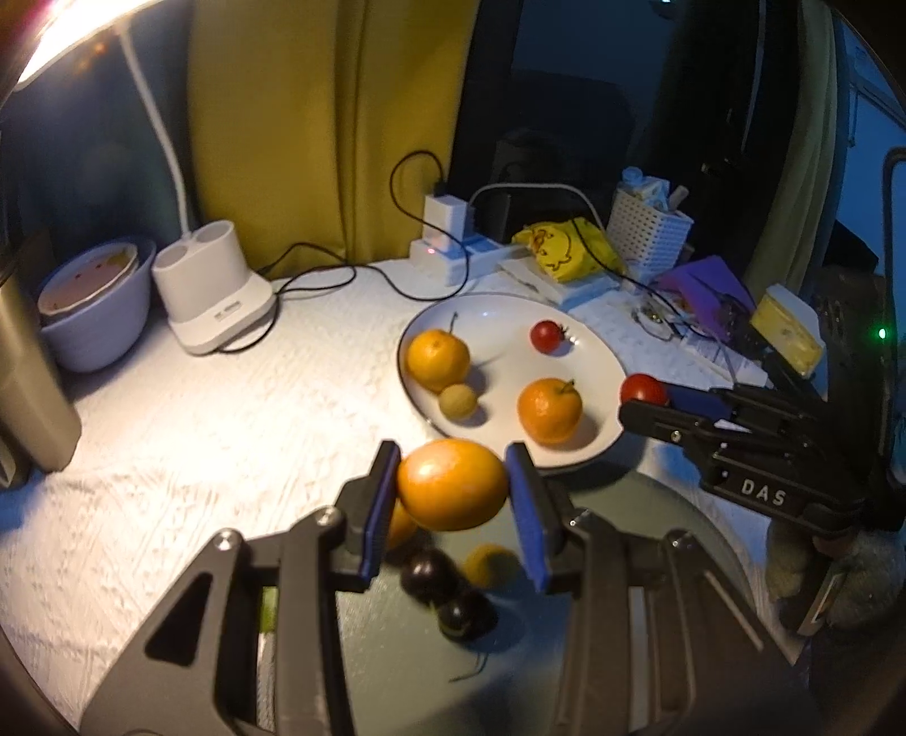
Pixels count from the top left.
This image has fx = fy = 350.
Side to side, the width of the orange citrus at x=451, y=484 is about three centimetres.
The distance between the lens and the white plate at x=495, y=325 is thirty-one centimetres.
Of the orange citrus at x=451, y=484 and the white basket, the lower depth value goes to the orange citrus.
